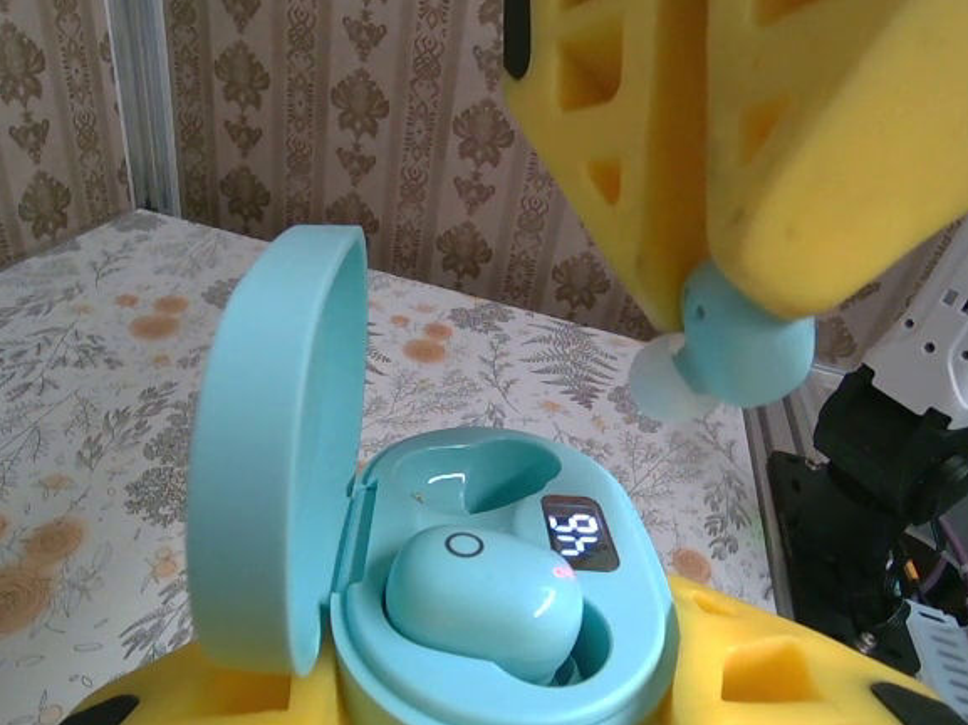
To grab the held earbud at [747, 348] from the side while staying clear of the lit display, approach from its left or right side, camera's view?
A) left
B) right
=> B) right
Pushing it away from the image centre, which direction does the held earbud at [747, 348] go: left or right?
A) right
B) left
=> A) right
